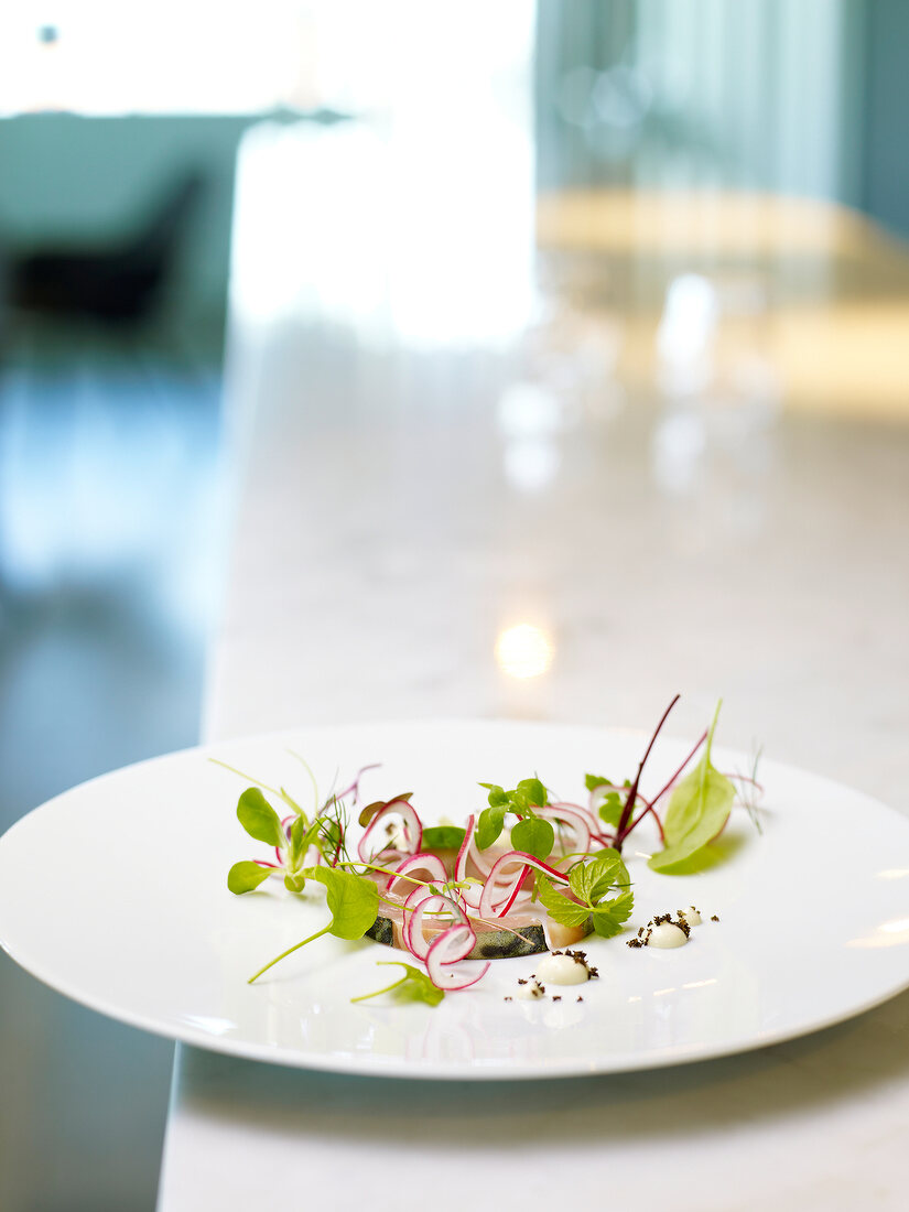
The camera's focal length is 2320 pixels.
What's the camera's distance to the green garnish seen at [694, 813] in millimeters? Digits only.
Answer:
808
what is distance between the dark fish skin seen at [485, 940] and the green garnish seen at [694, 813]
(Unit: millimeters) Digits only.
Answer:
107
Which sits closer to the camera, the surface at [782, 645] or the surface at [205, 931], in this frame?
Answer:
surface at [205, 931]
